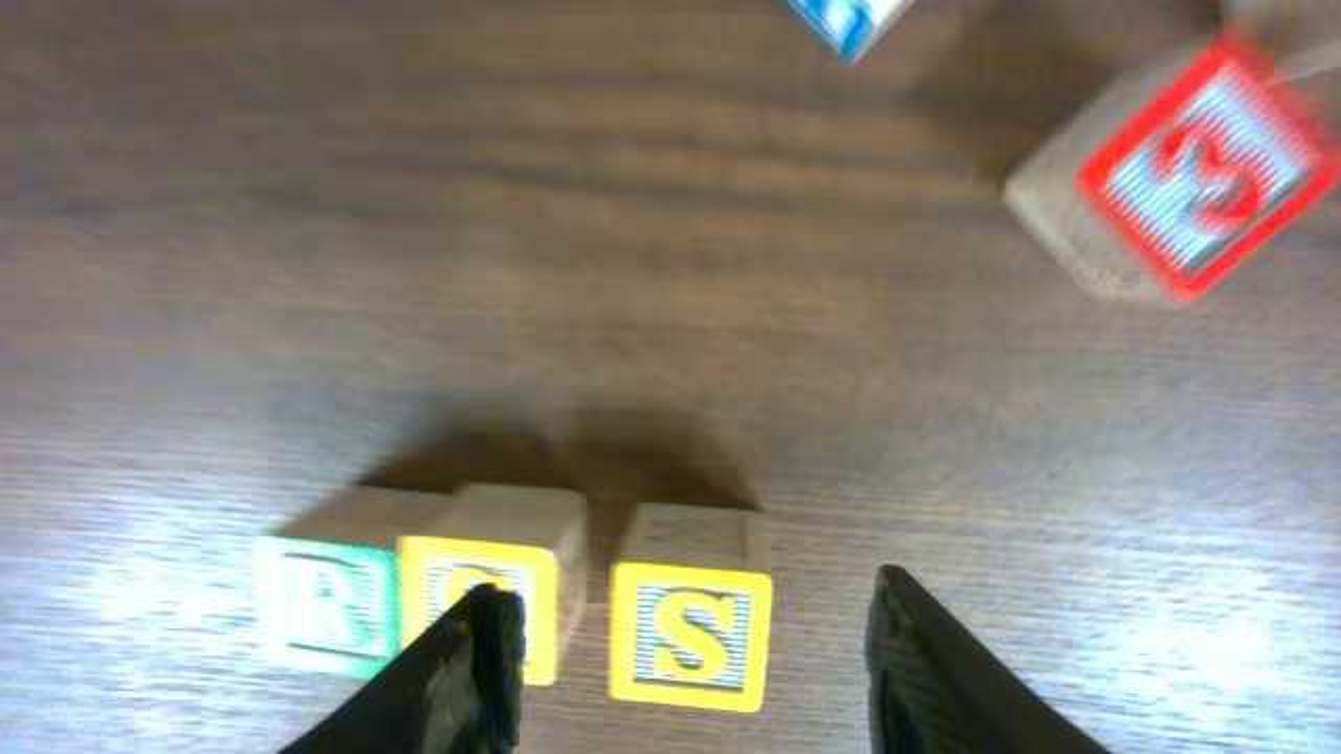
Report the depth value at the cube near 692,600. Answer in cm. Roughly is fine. 13 centimeters
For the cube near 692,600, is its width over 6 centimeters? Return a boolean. False
